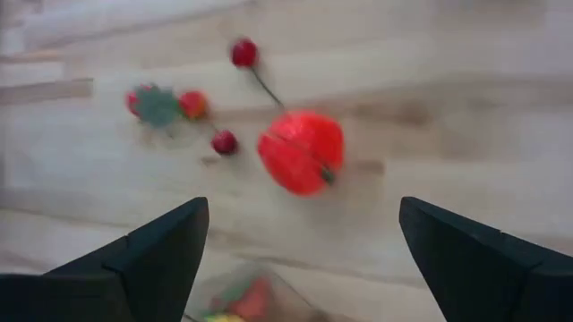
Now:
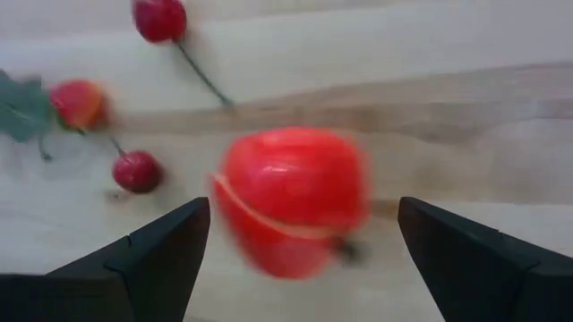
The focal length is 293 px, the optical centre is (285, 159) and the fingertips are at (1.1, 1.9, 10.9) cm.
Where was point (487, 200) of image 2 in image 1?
[437, 160]
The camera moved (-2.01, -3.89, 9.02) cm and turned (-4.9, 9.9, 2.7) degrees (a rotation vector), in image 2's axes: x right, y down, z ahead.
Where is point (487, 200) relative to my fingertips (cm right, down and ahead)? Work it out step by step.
In image 1: (437, 160)
Lens distortion: small
With the camera's turn undone = (437, 160) rotated by (4.9, -9.9, -2.7) degrees = (377, 130)
Parallax in x = 377 - 487 = -110 px
Pixels from centre = 377 - 285 = 92 px
Depth = (focal length * move right - pixels from centre * move ahead) / parallax = (293 * (-2.01) - 92 * 9.02) / (-110) = (-588.93 - 829.84) / (-110) = -1418.77 / (-110) = 12.9 cm
Right of the camera = (x - centre x) * depth / focal length = (487 - 285) * 12.9 / 293 = 8.9 cm
Down from the camera = (y - centre y) * depth / focal length = (200 - 159) * 12.9 / 293 = 1.8 cm
From the fingertips = (right, down, depth) - fingertips = (8.9, 1.8, 12.9) - (1.1, 1.9, 10.9) = (7.8, -0.1, 2.0) cm
If I closed now, would that point be between the fingertips? no
